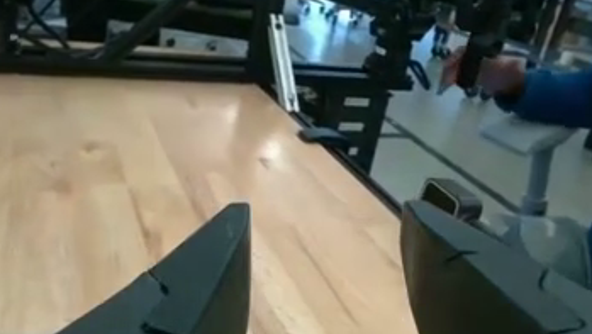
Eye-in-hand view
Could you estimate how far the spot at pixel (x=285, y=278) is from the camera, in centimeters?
40.7 cm.
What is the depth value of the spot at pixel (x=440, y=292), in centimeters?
8.8 cm.
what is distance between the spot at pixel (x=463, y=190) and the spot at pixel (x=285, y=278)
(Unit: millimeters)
172 mm.
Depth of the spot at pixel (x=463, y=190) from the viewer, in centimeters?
46.9 cm.
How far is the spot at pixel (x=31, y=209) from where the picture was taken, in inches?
16.6 in.
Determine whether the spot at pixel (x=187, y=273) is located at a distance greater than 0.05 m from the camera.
Yes.
